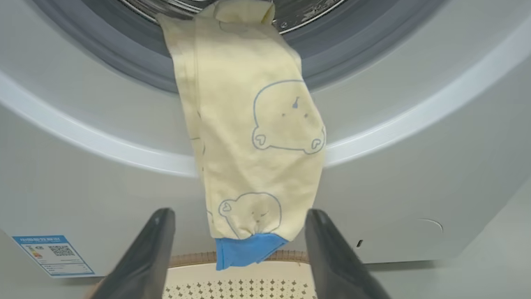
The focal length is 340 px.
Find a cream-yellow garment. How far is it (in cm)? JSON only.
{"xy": [255, 126], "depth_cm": 26.1}
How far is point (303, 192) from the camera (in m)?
0.304
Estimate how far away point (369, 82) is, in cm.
26.6
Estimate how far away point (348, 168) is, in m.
0.311
